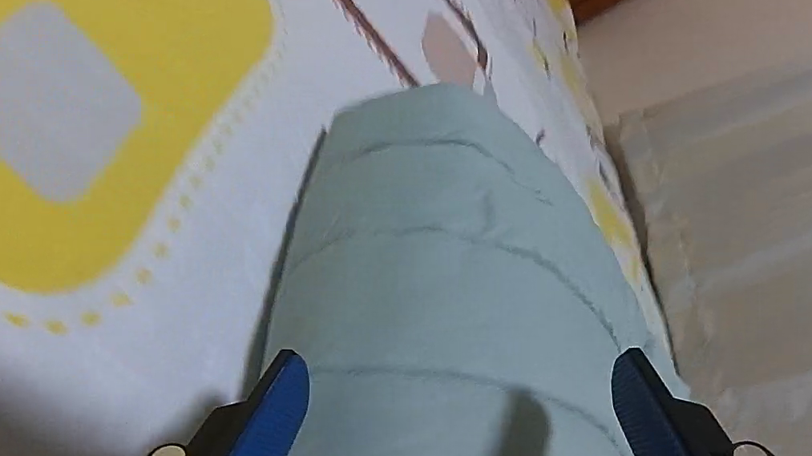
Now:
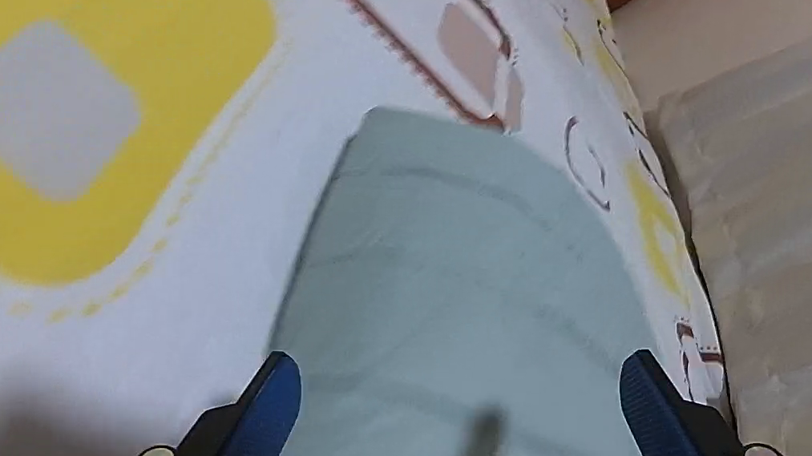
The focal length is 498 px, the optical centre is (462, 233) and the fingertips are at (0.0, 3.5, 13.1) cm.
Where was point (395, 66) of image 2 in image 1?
[384, 73]
